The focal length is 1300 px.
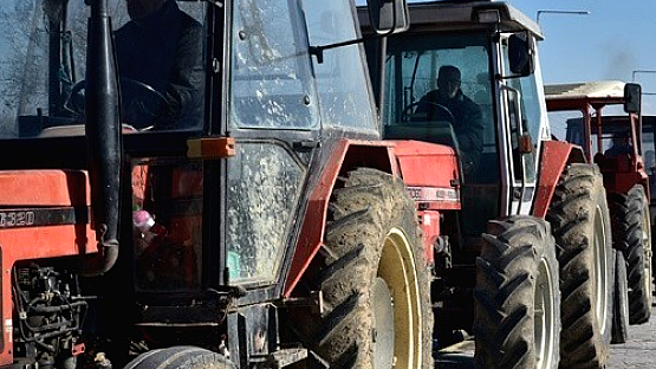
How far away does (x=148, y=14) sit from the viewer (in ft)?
17.8

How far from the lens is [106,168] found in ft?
16.0

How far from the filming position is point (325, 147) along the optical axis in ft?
20.1

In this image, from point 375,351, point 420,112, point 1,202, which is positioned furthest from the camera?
point 420,112

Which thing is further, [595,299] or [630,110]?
[630,110]

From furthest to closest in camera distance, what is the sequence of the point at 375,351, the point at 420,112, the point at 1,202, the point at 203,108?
the point at 420,112 → the point at 375,351 → the point at 203,108 → the point at 1,202

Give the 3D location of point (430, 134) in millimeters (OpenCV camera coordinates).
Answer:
(780, -381, 9809)

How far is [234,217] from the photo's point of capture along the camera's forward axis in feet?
17.8

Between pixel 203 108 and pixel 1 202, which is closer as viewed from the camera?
pixel 1 202

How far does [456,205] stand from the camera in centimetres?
912

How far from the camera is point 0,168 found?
17.1ft

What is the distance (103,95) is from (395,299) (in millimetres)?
2501

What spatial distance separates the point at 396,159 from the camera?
7185 millimetres

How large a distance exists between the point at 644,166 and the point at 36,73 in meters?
14.0

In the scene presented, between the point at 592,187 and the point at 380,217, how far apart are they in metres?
4.68

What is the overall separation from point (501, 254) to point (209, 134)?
359 centimetres

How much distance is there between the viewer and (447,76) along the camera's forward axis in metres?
9.92

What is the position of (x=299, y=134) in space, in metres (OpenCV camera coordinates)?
(-0.13, -0.23, 5.89)

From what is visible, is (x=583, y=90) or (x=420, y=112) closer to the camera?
(x=420, y=112)

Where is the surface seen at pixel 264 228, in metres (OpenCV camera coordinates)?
(-0.28, 0.19, 5.65)

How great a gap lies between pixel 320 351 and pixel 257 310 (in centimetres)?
42

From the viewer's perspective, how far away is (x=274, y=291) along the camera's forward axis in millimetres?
5684

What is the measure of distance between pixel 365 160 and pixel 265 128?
1257 millimetres
